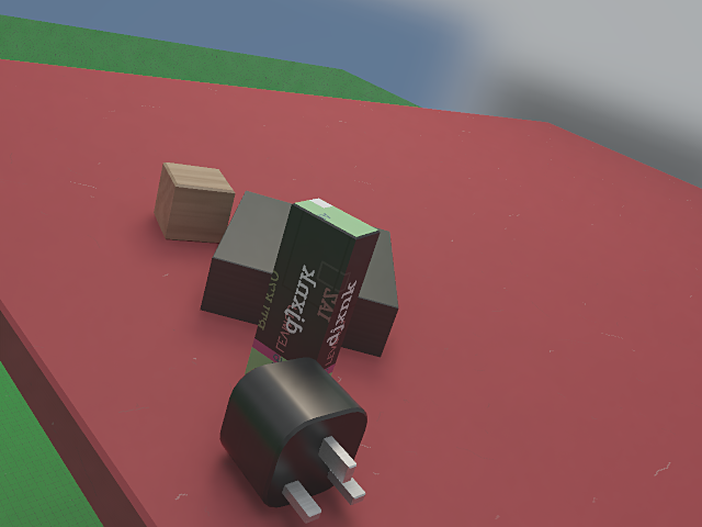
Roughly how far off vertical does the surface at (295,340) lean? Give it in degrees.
0
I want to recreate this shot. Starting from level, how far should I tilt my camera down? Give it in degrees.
23
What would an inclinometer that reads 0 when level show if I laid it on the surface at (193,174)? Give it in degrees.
0
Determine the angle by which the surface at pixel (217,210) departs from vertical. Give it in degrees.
0
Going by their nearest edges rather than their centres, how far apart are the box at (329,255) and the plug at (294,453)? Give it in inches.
0.5
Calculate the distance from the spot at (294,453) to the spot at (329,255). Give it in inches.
3.3
